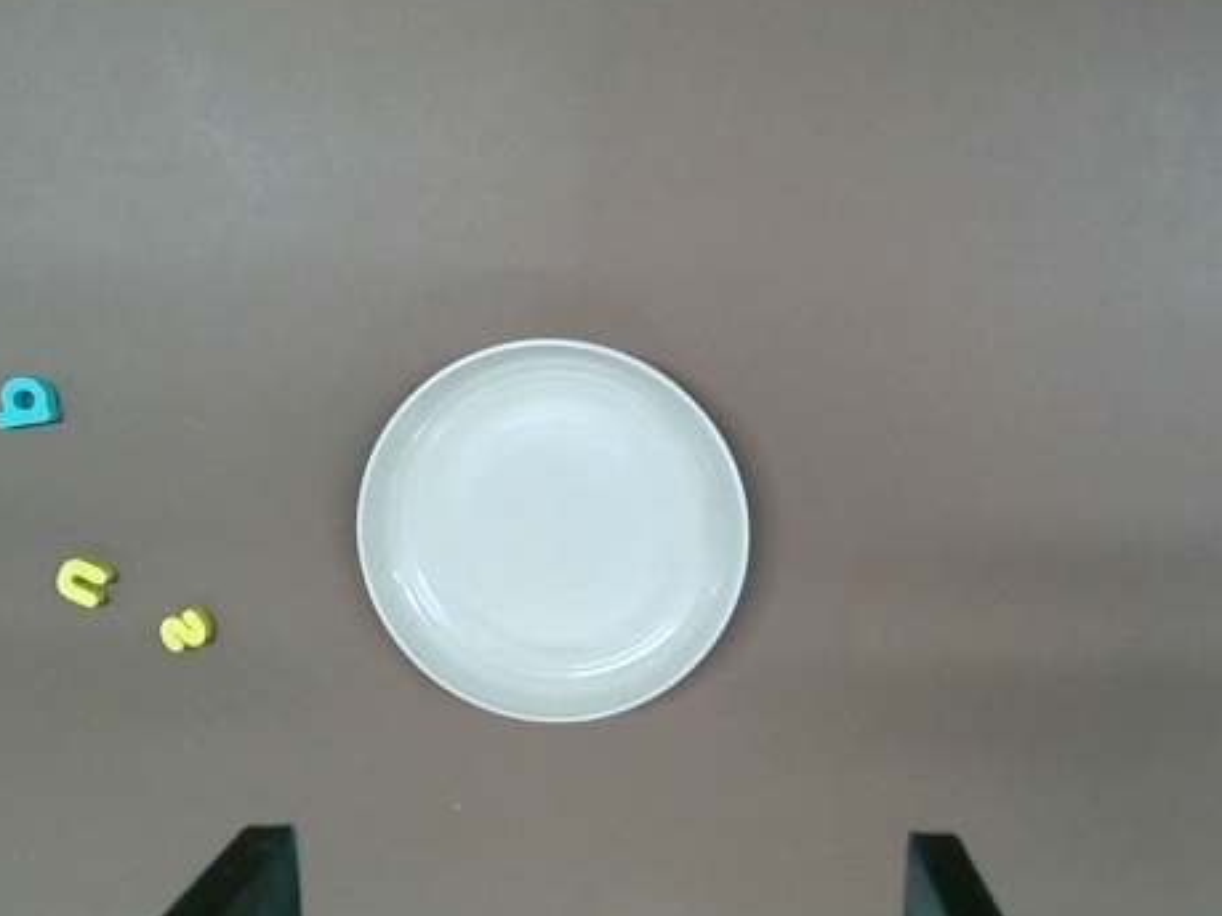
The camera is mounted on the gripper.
**Ignore everything else; how wide is the beige plate, in centimetres?**
Close to 19.9 cm.

**Could you estimate how far the beige plate is from the camera, in centimetres?**
Somewhere near 54.1 cm.

